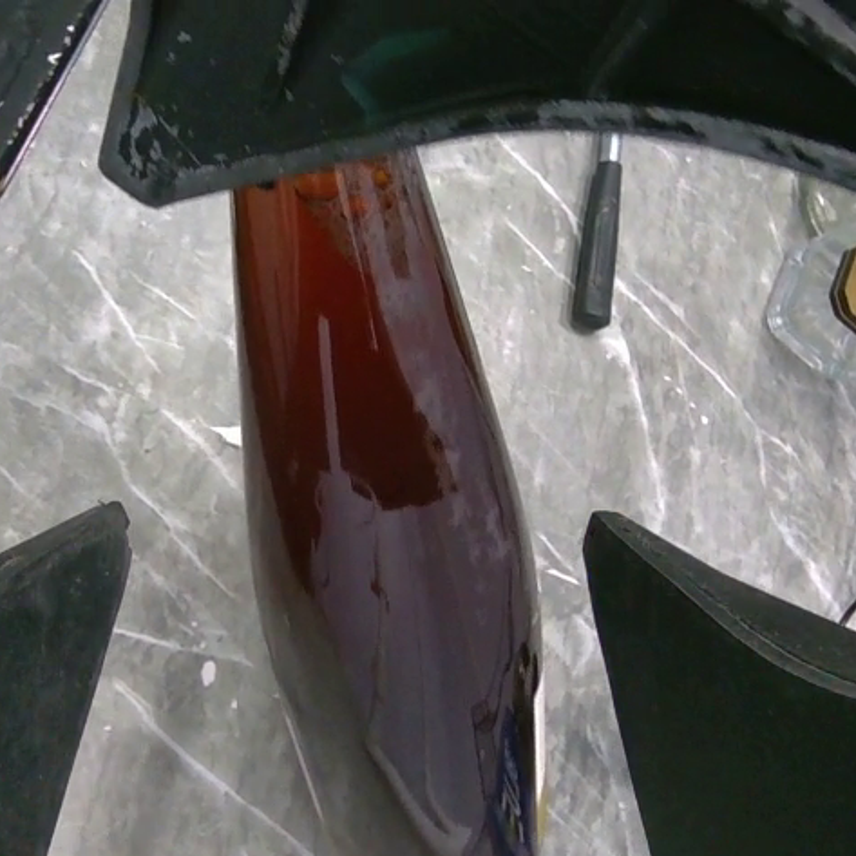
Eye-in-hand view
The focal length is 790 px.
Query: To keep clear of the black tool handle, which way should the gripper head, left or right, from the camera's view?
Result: left
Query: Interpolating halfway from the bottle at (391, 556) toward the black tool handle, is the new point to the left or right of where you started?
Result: right
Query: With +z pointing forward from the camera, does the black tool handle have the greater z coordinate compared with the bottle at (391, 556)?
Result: yes
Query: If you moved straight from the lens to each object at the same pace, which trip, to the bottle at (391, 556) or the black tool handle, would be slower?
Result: the black tool handle
